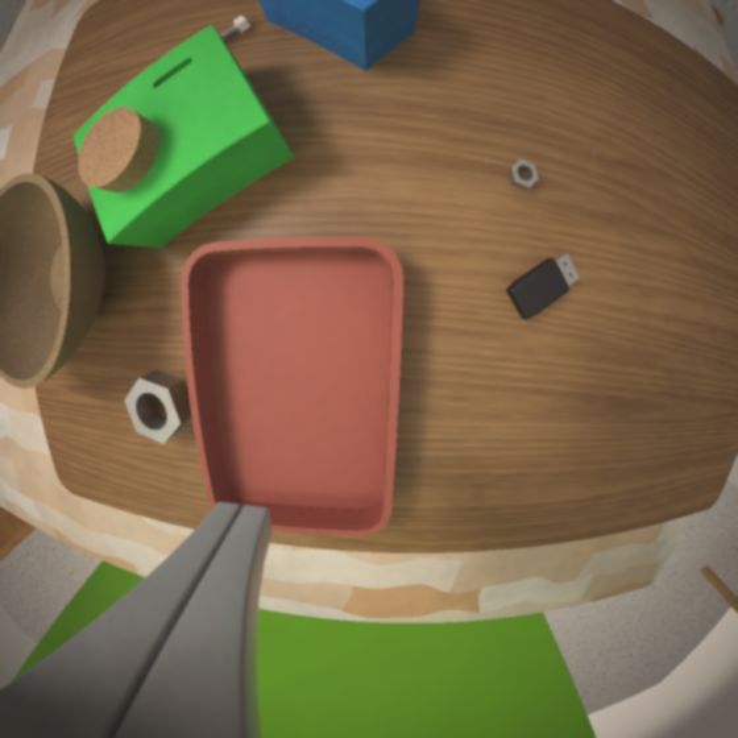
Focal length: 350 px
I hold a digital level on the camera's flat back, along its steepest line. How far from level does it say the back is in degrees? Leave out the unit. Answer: 14
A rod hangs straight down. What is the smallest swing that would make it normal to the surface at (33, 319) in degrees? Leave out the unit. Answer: 56
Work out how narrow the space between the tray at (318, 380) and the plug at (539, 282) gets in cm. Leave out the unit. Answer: 5.1
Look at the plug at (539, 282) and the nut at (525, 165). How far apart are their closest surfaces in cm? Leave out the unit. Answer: 3.5
